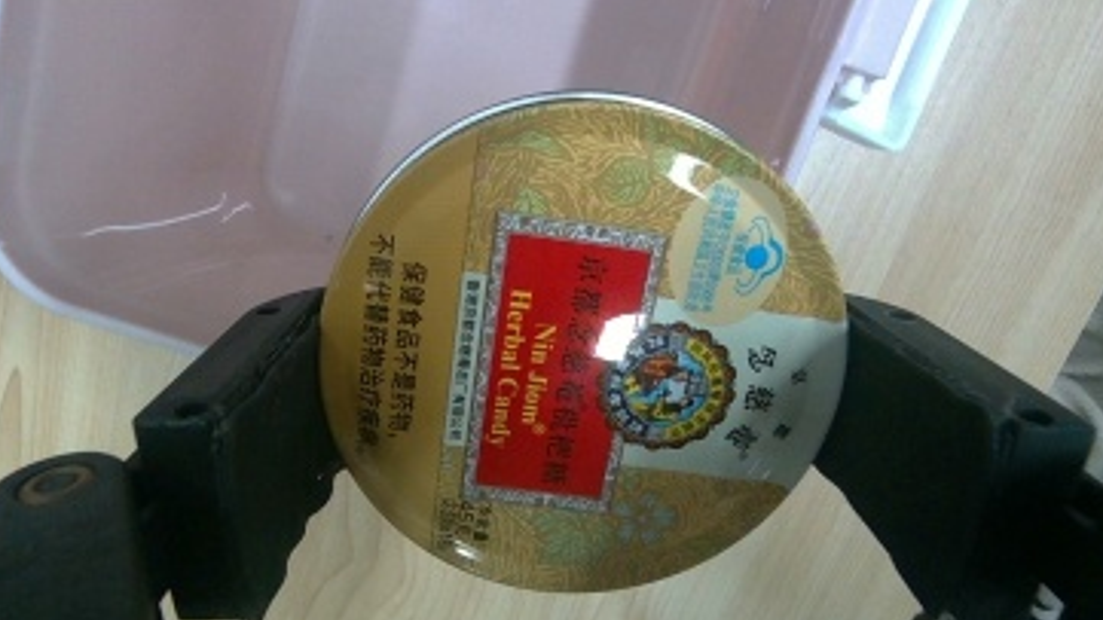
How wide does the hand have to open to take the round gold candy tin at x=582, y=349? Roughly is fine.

The width of the round gold candy tin at x=582, y=349 is 0.07 metres.

